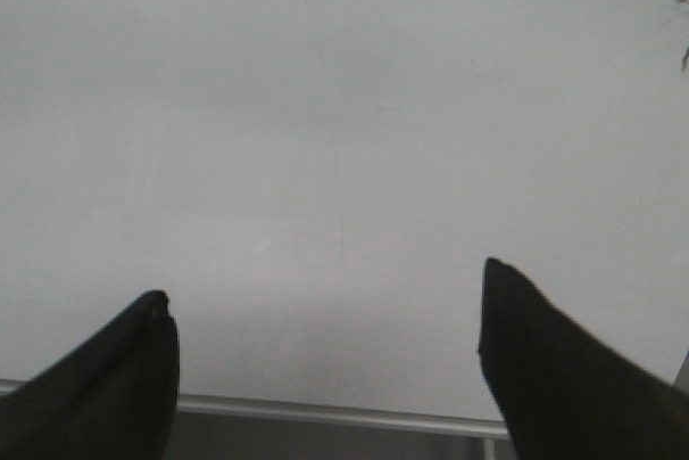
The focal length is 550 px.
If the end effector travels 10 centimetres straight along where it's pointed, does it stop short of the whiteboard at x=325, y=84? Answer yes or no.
yes
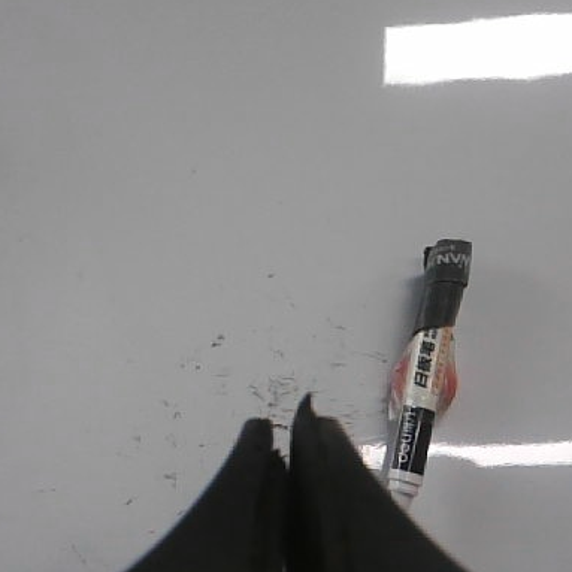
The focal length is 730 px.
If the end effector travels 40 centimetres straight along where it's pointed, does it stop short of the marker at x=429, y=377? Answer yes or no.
no
